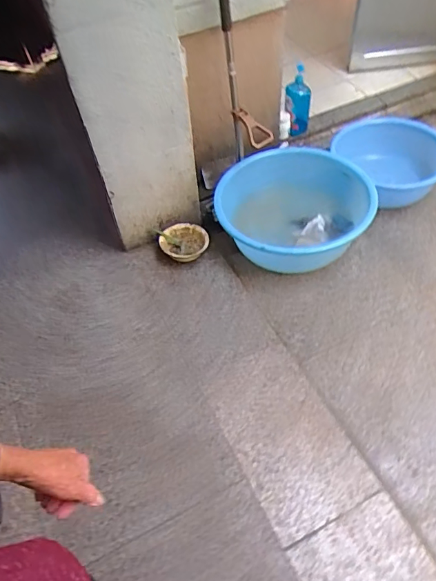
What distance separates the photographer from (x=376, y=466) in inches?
46.89

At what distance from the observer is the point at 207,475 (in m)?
1.165

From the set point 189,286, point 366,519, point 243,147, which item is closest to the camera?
point 366,519

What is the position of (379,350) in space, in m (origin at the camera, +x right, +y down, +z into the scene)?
(0.493, 0.182, 1.386)

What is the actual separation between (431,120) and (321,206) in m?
0.938

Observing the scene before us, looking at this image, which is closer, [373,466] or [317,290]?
[373,466]

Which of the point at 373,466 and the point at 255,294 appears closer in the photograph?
the point at 373,466

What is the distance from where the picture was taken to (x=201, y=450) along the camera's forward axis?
1205mm

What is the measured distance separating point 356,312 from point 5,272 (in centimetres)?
124.4

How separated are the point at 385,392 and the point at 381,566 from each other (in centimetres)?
44.2

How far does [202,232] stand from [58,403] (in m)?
0.744

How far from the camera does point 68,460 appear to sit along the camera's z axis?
0.553 metres

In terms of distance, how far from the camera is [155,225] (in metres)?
1.635

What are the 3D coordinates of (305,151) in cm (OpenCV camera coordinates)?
(32.6, -52.0, 169.9)

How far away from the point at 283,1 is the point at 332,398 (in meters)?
1.338

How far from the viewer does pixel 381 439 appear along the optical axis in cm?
122.9

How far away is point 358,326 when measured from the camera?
1.453 m

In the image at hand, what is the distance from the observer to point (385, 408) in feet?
4.182

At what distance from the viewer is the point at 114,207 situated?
1.513 m

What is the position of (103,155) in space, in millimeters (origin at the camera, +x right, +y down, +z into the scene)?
(-351, -412, 1388)

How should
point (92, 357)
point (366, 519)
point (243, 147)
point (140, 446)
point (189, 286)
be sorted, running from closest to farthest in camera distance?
point (366, 519), point (140, 446), point (92, 357), point (189, 286), point (243, 147)

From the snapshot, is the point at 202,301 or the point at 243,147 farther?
the point at 243,147

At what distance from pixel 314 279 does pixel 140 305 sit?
60.4 centimetres
